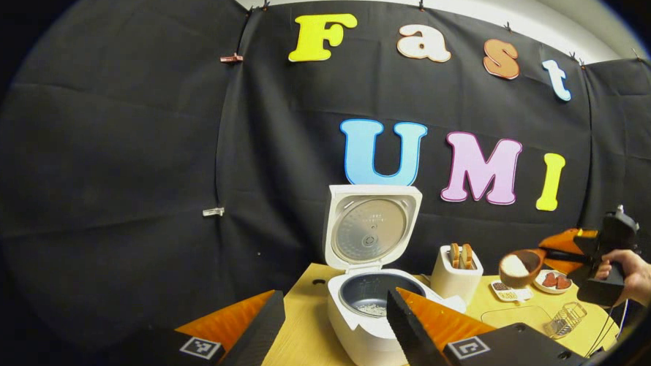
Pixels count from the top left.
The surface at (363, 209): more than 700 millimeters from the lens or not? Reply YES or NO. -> NO
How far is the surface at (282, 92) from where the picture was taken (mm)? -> About 888 millimeters.
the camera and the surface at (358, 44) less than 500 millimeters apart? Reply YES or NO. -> NO
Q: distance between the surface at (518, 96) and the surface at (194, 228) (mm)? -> Approximately 1484 millimeters.
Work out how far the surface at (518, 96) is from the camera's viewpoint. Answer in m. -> 0.694 meters, roughly.
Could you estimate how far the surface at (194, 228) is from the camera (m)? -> Approximately 0.781 meters.
